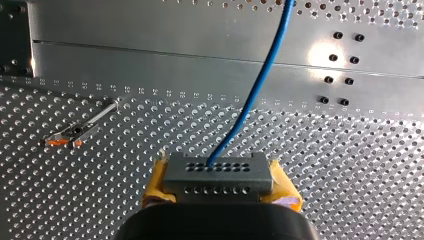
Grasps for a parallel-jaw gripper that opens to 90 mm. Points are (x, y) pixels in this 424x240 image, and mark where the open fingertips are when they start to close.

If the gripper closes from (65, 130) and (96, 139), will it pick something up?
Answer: No

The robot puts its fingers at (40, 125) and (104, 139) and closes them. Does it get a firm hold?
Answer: Yes

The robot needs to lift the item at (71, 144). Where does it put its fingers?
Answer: [[68, 158], [74, 107]]

